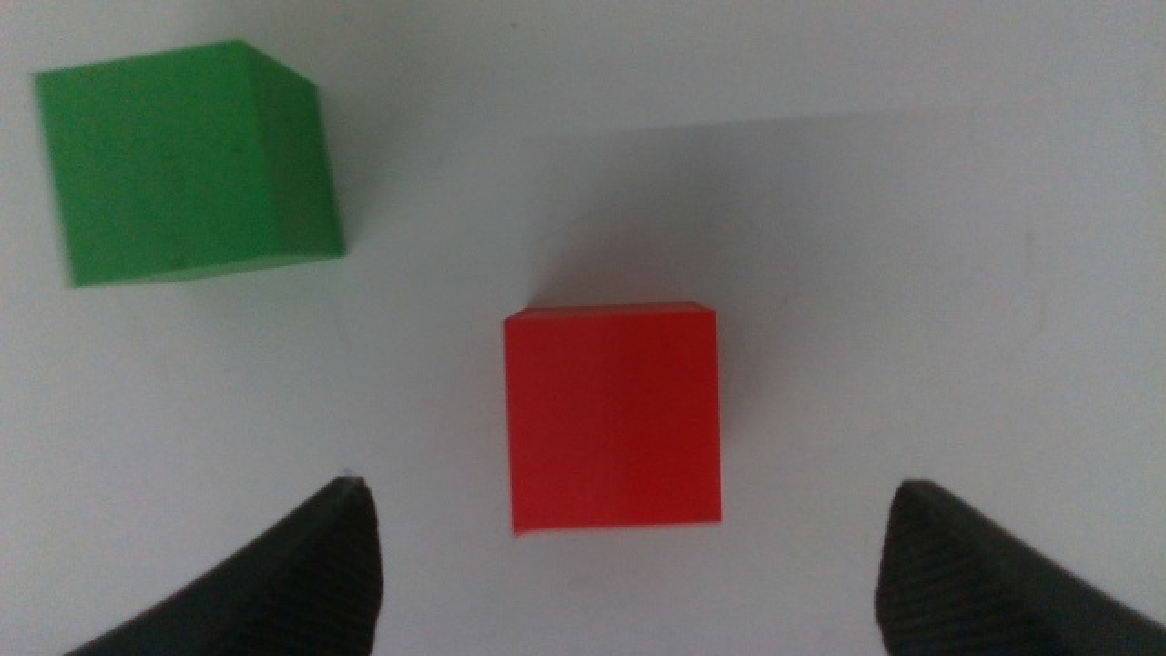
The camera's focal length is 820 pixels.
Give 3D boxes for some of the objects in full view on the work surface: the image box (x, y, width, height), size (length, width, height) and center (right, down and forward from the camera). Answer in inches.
1. green cube: [36, 42, 308, 244]; [2.0, 2.0, 1.8]; [-3.7, -1.5, 8.4] in

